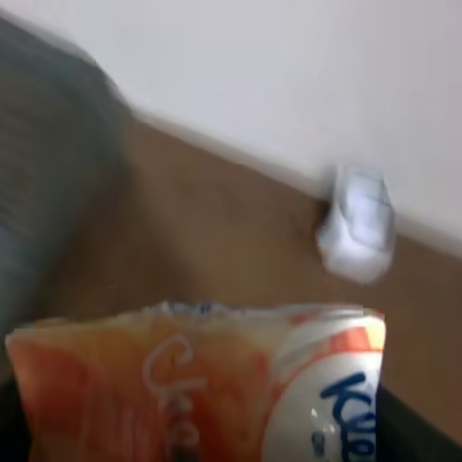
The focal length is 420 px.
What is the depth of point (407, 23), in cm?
50.5
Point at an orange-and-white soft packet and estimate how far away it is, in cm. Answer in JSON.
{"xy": [171, 383], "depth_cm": 6.5}
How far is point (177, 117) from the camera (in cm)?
68.9
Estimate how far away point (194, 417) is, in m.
0.064
